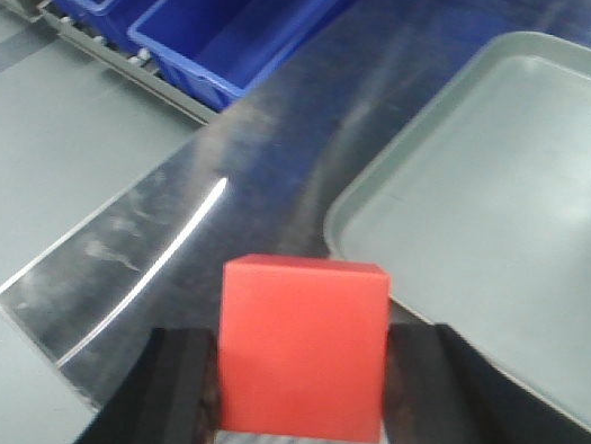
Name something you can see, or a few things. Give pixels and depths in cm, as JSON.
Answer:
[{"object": "shallow grey tray", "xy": [525, 187], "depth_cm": 34.9}, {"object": "red block", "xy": [302, 339], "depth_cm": 10.6}, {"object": "shiny brushed-steel counter", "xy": [164, 227], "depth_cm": 37.4}]

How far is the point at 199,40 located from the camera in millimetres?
1198

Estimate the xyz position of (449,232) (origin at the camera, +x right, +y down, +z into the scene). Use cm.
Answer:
(9.3, 0.6, 33.4)

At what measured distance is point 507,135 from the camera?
1.229ft

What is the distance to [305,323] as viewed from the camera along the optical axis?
0.10 meters

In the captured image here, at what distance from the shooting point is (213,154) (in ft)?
1.32

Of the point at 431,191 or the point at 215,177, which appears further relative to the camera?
the point at 215,177

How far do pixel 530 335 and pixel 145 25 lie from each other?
0.94m

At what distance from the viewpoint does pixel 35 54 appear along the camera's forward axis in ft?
5.44

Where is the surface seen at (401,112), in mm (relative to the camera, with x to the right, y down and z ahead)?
(77, -80, 402)

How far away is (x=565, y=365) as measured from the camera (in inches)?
11.12

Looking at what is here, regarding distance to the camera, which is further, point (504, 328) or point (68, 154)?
point (68, 154)

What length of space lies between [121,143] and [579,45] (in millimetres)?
1200

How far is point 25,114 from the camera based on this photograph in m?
1.52

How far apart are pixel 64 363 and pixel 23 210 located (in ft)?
3.75

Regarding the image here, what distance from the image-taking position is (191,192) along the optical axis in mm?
387

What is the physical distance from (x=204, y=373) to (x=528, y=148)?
1.071 ft

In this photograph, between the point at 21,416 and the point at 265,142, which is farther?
the point at 21,416
